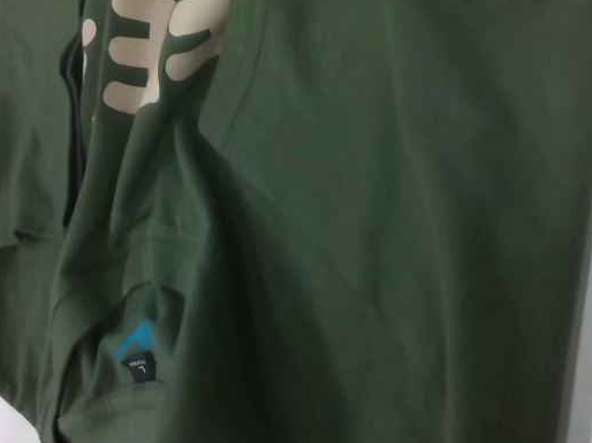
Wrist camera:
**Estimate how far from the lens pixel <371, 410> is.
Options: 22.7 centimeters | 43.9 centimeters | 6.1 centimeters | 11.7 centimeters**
22.7 centimeters

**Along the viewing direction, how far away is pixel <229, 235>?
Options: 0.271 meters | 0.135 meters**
0.271 meters

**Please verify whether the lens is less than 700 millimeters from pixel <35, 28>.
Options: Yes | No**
Yes

